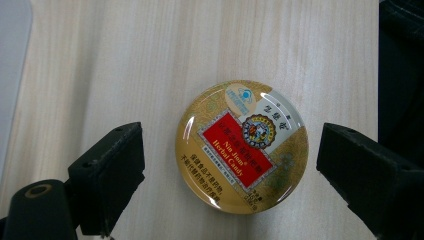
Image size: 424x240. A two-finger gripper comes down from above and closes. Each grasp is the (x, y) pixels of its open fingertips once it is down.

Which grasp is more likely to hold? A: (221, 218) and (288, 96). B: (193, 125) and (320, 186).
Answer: A

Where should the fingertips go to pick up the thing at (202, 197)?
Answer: [[232, 220], [241, 72]]

